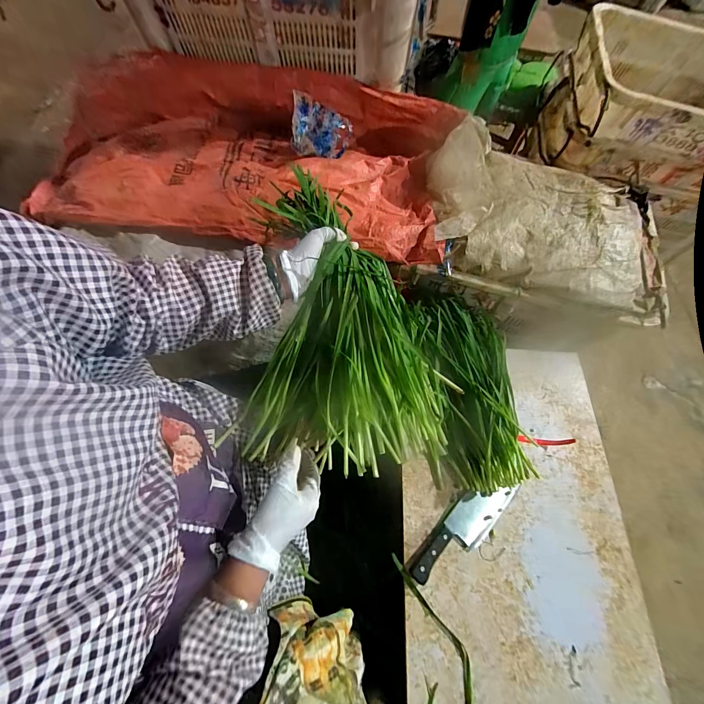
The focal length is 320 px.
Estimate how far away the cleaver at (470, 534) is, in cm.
57.0
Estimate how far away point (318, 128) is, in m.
0.700
